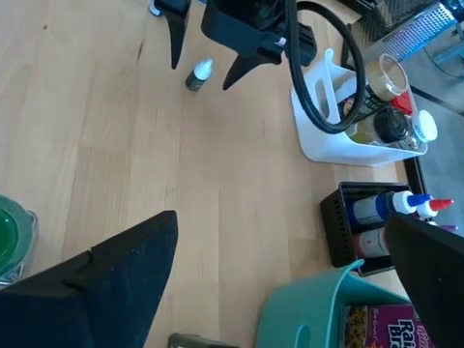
Q: distance gripper fingertips→the teal basket at (301, 315)?
A. 13.3 centimetres B. 18.7 centimetres
A: B. 18.7 centimetres
Q: Quick check: fingertips to the black tray at (352, 191), along the approach axis, how far?
A. 14.2 centimetres B. 28.5 centimetres C. 7.0 centimetres
A: B. 28.5 centimetres
Q: How far across, left or right, is the black lid at (389, 121) from the jaws?
A. left: 15.4 centimetres B. right: 15.4 centimetres
A: B. right: 15.4 centimetres
Q: Should you shift left or right to be lined up with the black tray at (352, 191)?
A. right B. left
A: A. right
Q: Guess how far the black lid at (389, 121) is from the lens.
A. 38.8 centimetres B. 20.1 centimetres C. 145.0 centimetres D. 75.0 centimetres
A: A. 38.8 centimetres
